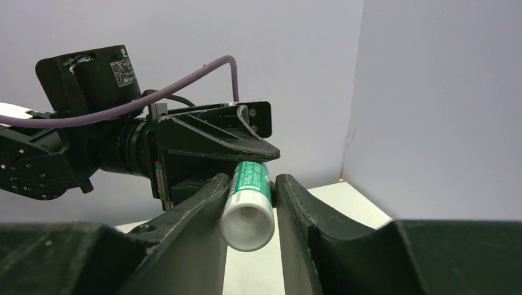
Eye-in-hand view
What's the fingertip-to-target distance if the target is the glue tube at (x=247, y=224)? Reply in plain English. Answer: Right now, the glue tube at (x=247, y=224) is 5.1 cm from the gripper tips.
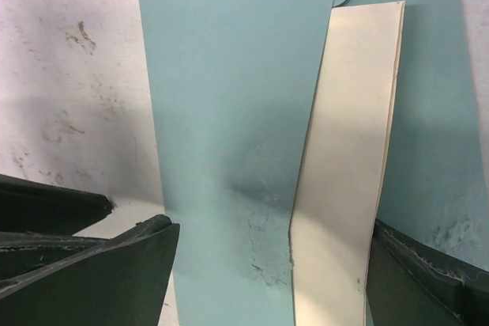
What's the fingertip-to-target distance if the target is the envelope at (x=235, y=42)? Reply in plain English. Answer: Right now, the envelope at (x=235, y=42) is 7.8 cm from the gripper tips.
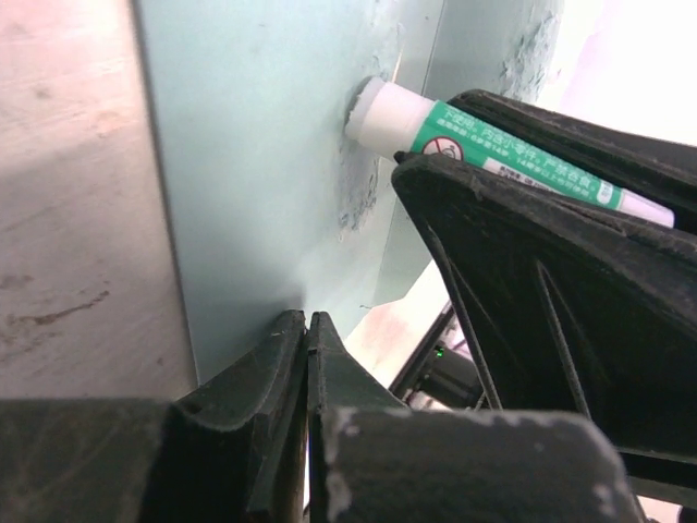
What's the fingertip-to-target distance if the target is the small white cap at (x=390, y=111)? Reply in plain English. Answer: Right now, the small white cap at (x=390, y=111) is 6.8 cm from the gripper tips.
